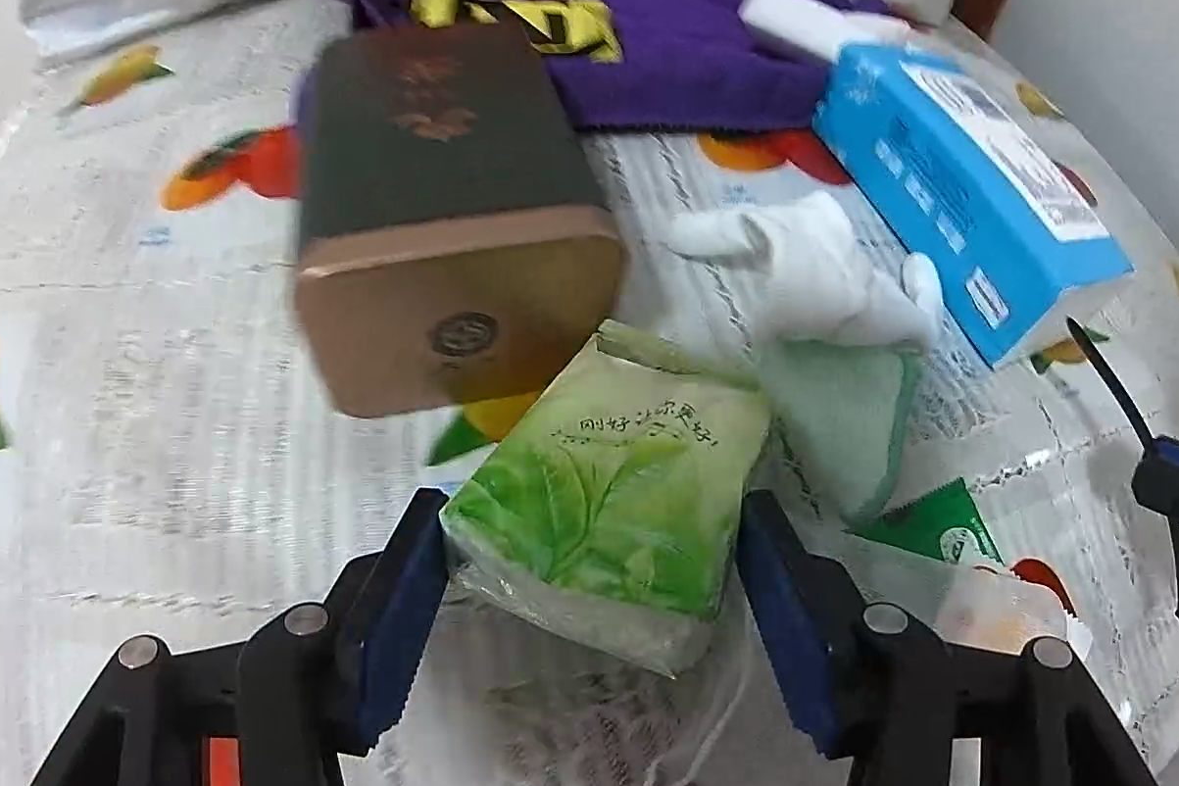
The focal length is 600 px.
What's the grasp width for the green tissue pack at 601,523, in centimeters? No need to be exact.
5
Checking: how far is the blue tissue box at 959,182 from my camera right now, in centimeters? No need to be exact.
20
What's the distance from my viewpoint to the green tissue pack at 601,523, in centimeters? No need to be exact.
11
